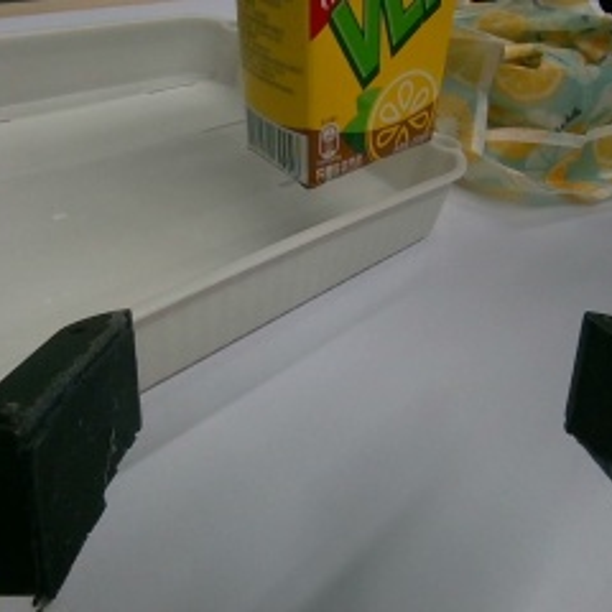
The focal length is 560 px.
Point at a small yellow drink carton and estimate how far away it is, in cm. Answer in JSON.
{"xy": [340, 57], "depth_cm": 18.5}
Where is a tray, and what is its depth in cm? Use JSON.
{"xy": [19, 184], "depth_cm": 25.6}
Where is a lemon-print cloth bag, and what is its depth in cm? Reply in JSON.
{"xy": [554, 103], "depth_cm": 31.0}
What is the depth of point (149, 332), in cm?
16.9
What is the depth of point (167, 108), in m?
0.33
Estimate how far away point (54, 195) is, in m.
0.25
